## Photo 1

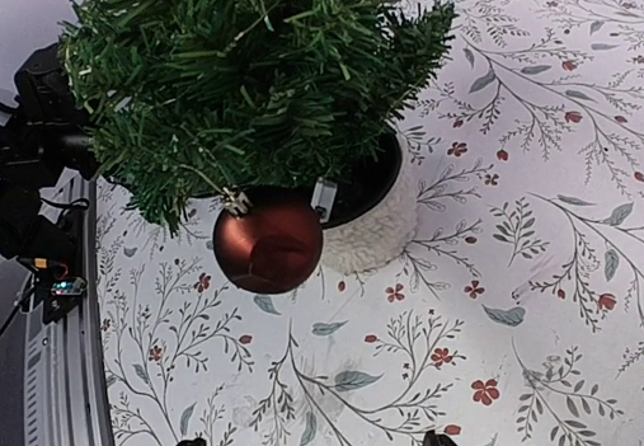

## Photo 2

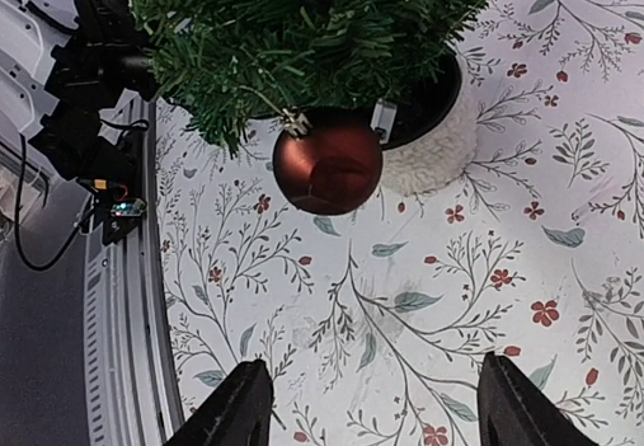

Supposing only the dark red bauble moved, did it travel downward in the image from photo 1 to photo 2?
No.
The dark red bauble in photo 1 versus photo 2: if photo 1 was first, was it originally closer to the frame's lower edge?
Yes.
